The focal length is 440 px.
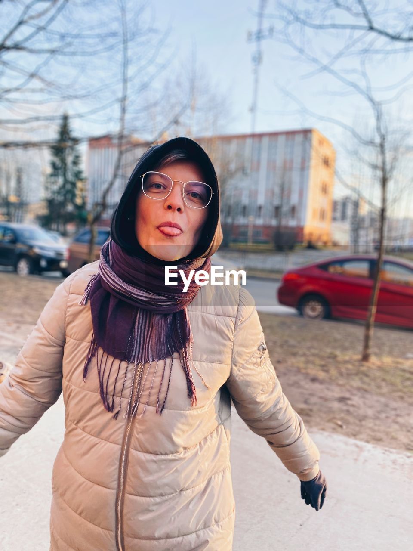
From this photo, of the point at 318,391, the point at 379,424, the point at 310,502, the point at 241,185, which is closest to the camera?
the point at 310,502

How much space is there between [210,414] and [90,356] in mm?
414

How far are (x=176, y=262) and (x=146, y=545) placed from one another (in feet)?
2.67

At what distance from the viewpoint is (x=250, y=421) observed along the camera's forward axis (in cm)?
155

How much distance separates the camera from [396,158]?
5812 millimetres

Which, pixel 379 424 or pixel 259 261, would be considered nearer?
pixel 379 424

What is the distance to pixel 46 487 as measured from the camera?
2.51m

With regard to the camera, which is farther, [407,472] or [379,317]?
[379,317]

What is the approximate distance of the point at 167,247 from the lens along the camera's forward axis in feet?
4.45

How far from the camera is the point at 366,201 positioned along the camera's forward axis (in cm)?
595

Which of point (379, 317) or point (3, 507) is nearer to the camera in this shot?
point (3, 507)

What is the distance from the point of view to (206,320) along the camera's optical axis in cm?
138

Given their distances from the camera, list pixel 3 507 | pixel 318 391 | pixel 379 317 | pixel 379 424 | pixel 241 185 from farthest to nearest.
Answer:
1. pixel 241 185
2. pixel 379 317
3. pixel 318 391
4. pixel 379 424
5. pixel 3 507

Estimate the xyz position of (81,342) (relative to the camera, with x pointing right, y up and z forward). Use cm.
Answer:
(-38, -20, 135)

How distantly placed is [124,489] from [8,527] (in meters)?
1.35

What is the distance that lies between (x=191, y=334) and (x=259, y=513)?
1.59m

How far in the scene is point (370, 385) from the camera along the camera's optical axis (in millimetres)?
4781

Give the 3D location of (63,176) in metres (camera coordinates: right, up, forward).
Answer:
(-15.40, 10.64, 47.69)

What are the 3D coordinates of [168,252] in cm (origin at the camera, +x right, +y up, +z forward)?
(-11, 7, 136)

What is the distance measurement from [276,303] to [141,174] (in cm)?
1084

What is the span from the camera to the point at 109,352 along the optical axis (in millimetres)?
1300

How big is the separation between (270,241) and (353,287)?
1677 cm

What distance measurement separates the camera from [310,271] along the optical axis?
9477 mm
